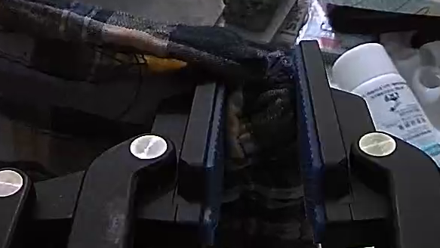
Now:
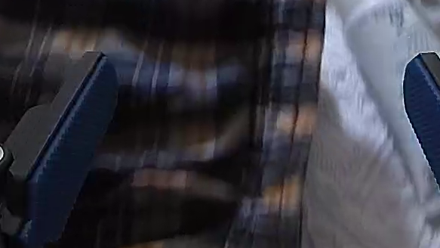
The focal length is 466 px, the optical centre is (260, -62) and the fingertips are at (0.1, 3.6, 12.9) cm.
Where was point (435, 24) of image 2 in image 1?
[431, 103]
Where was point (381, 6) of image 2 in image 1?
[378, 88]
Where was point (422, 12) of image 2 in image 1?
[419, 92]
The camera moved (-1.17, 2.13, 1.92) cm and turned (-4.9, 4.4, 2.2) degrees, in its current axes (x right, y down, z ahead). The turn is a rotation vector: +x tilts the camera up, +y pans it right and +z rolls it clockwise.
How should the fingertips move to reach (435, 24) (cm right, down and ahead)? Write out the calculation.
Same point in image 1: (431, 103)
Lens distortion: too large to triangulate
Estimated depth ≈ 22.7 cm
Right of the camera ≈ 9.1 cm
Down from the camera ≈ 4.5 cm
From the fingertips = (right, down, depth) − fingertips = (9.1, 4.5, 22.7) − (0.1, 3.6, 12.9) = (9.0, 0.9, 9.8) cm
Is that point where the fingertips would close? no
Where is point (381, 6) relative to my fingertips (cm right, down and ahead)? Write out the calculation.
Same point in image 1: (378, 88)
Lens distortion: too large to triangulate
Estimated depth ≈ 21.0 cm
Right of the camera ≈ 5.6 cm
Down from the camera ≈ 3.1 cm
From the fingertips = (right, down, depth) − fingertips = (5.6, 3.1, 21.0) − (0.1, 3.6, 12.9) = (5.5, -0.5, 8.1) cm
Is that point where the fingertips would close? no
